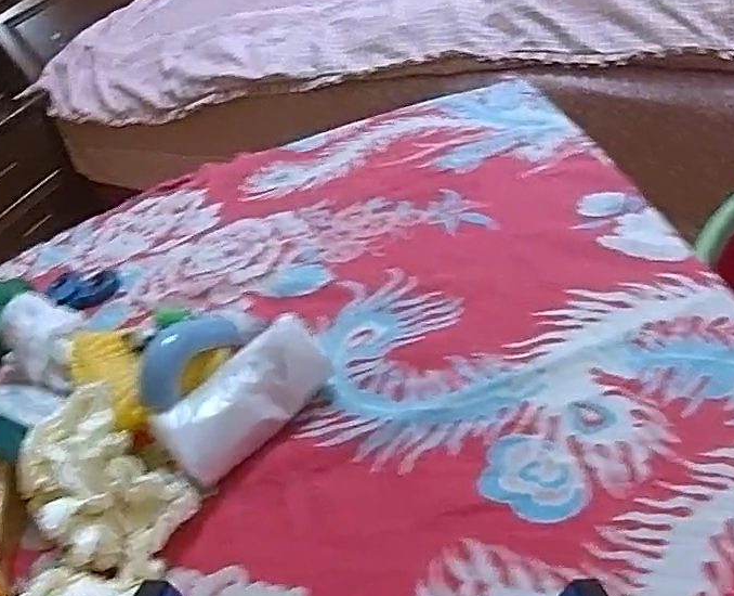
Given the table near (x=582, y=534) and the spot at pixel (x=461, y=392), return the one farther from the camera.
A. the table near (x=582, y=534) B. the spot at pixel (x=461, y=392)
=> B. the spot at pixel (x=461, y=392)
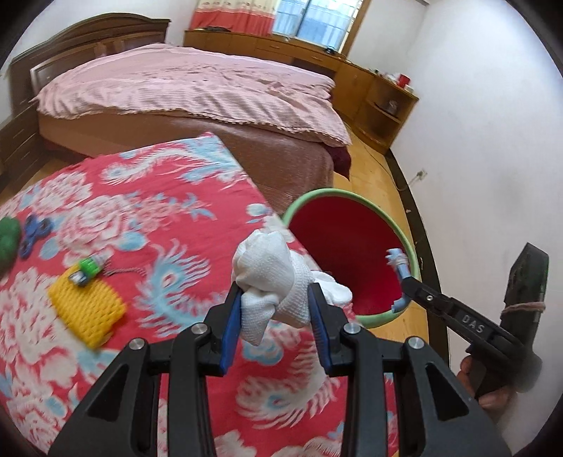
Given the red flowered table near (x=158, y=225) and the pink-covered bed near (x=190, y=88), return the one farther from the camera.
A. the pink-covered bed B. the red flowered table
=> A. the pink-covered bed
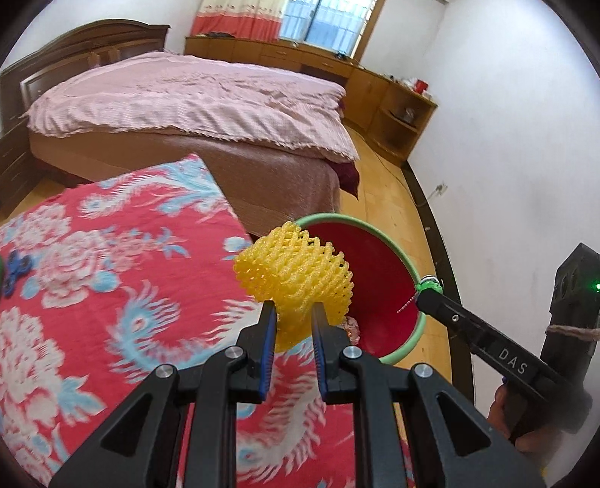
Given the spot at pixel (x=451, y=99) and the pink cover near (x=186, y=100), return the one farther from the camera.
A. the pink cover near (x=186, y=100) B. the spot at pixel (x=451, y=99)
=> B. the spot at pixel (x=451, y=99)
